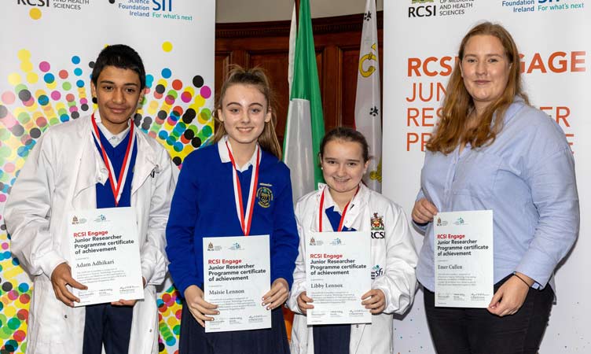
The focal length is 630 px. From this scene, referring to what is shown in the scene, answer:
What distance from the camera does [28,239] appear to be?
9.11 ft

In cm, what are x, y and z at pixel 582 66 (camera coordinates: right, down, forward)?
(160, -62, 351)

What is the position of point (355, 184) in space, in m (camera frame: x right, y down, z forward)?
(0.29, 0.04, 3.09)

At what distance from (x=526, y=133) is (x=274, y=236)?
3.94 feet

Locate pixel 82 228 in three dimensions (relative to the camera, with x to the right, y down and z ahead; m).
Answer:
(-0.93, 0.22, 2.73)

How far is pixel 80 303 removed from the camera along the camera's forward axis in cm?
272

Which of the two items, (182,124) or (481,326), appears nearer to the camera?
(481,326)

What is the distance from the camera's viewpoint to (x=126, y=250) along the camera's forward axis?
9.23ft

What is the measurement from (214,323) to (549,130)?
1559 millimetres

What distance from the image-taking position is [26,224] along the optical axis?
2.79 meters

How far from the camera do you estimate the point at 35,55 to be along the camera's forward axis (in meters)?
3.64

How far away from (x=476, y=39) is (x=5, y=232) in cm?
280

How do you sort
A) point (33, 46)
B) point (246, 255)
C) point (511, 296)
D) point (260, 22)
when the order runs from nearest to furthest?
point (511, 296)
point (246, 255)
point (33, 46)
point (260, 22)

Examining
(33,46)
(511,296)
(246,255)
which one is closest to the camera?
(511,296)

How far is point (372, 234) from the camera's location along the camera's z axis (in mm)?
3068

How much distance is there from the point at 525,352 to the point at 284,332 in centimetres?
106

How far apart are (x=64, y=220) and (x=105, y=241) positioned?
225mm

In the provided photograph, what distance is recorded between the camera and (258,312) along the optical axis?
108 inches

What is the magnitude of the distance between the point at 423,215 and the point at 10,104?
2425 mm

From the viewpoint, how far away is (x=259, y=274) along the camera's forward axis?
2.75 m

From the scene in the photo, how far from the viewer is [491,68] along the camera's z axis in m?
2.53

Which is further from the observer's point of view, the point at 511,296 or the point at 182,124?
the point at 182,124

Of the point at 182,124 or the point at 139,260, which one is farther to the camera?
the point at 182,124
